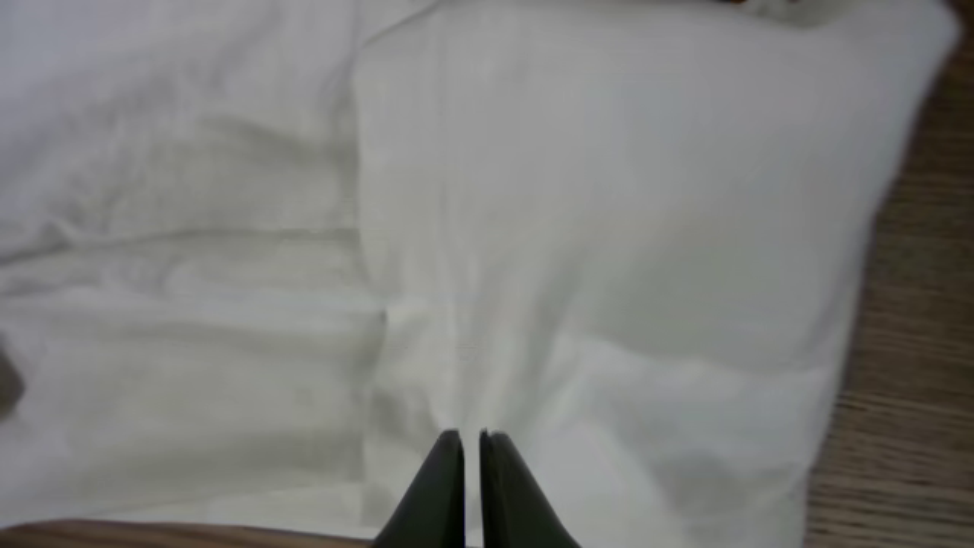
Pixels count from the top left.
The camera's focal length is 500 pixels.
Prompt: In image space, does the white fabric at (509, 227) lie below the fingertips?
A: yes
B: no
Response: B

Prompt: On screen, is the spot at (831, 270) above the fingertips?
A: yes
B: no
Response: A

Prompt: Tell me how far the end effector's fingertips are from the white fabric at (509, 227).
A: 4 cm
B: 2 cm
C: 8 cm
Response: C

